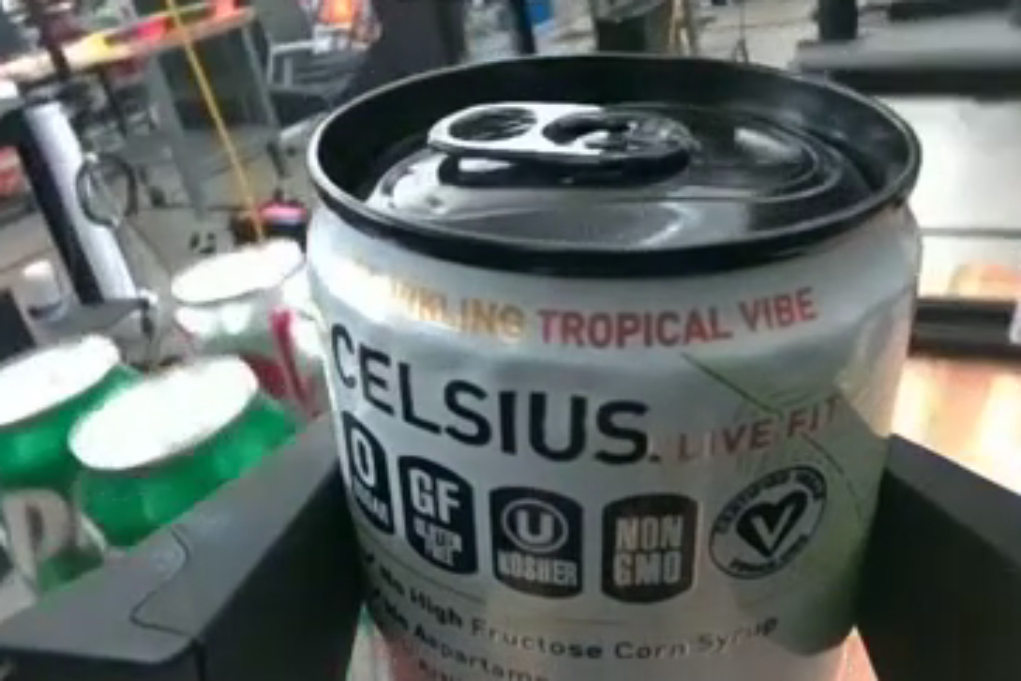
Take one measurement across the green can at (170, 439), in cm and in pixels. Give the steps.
True size ≈ 5.8 cm
Edge pixels: (79, 502), (258, 380)
Apparent size = √((258 − 79)² + (502 − 380)²) = 217 px
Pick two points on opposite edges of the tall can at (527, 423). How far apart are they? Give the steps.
True size ≈ 4.7 cm
Edge pixels: (333, 423), (887, 423)
Apparent size = 887 − 333 = 554 px
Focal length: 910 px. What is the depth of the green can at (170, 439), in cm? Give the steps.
Distance = focal length × true size / apparent size = 910 × 5.8 / 217 = 24.3 cm
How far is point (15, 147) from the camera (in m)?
3.129
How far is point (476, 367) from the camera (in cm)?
6.7
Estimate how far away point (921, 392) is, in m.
0.691
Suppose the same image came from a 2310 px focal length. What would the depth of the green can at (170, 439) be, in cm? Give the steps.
Distance = focal length × true size / apparent size = 2310 × 5.8 / 217 = 61.7 cm
